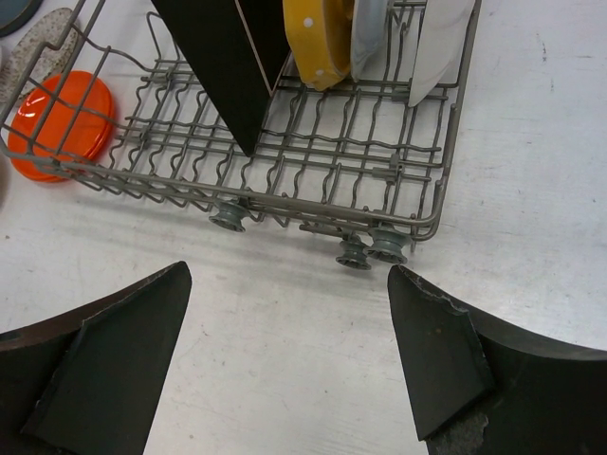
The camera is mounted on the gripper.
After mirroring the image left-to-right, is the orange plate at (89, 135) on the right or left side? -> right
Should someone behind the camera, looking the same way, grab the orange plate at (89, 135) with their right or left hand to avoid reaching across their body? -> left
